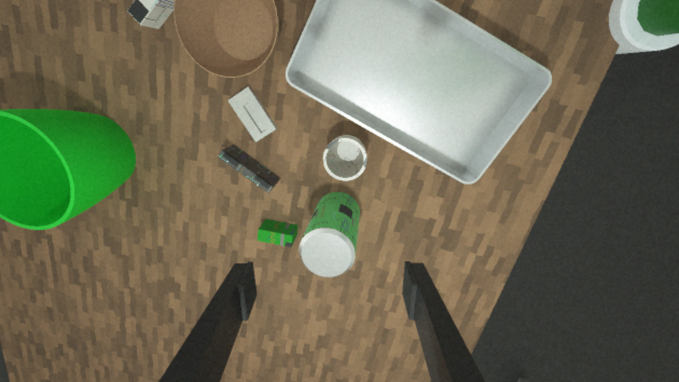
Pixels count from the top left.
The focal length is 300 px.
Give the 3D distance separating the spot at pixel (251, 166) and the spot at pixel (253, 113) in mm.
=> 74 millimetres.
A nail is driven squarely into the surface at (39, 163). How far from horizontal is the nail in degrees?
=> 10 degrees.
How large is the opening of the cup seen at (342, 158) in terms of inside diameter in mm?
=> 47 millimetres.
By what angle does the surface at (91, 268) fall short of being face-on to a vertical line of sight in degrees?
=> 0 degrees.
